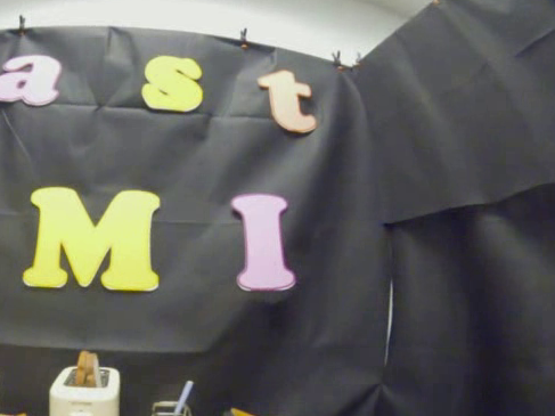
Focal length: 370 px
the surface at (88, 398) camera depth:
47.1 centimeters
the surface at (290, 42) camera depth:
138.9 centimeters
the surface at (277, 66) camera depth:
129.7 centimeters
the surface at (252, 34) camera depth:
132.6 centimeters
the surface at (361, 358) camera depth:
99.7 centimeters
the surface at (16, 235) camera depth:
73.9 centimeters
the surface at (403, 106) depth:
114.0 centimeters
